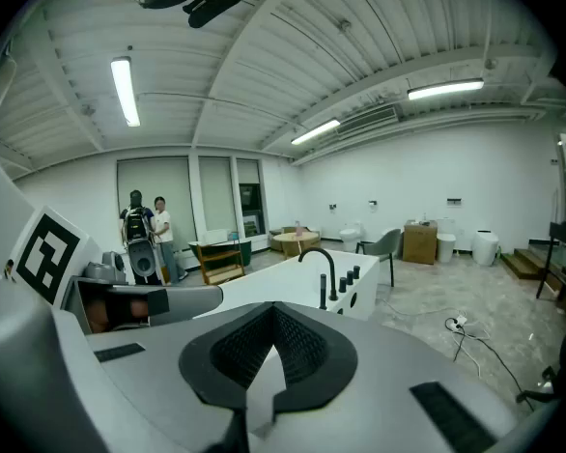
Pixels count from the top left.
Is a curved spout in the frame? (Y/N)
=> Y
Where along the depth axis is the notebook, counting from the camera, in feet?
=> not in the image
